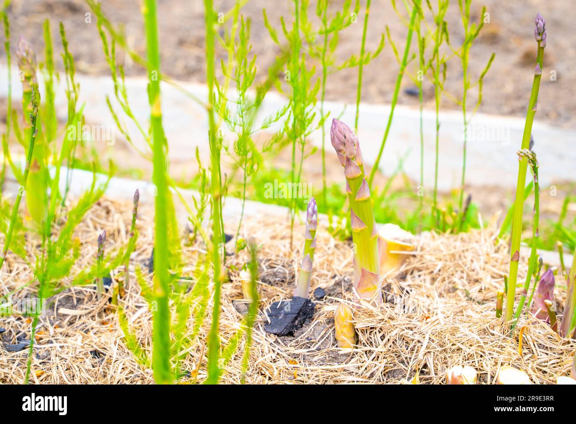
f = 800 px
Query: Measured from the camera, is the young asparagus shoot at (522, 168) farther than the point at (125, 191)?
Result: no
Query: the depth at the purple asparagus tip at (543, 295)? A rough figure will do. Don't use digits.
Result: sixty-five centimetres
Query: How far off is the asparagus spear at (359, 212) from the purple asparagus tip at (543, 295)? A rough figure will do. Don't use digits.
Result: seventeen centimetres
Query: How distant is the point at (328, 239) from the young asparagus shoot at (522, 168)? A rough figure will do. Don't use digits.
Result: twenty-five centimetres
